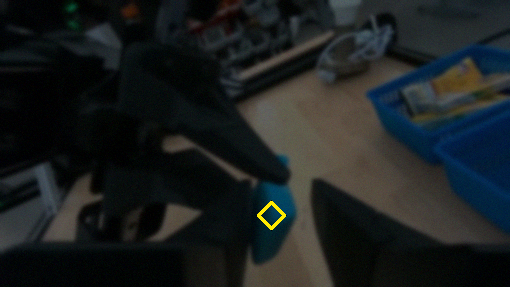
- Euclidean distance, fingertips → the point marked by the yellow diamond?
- 24 mm.
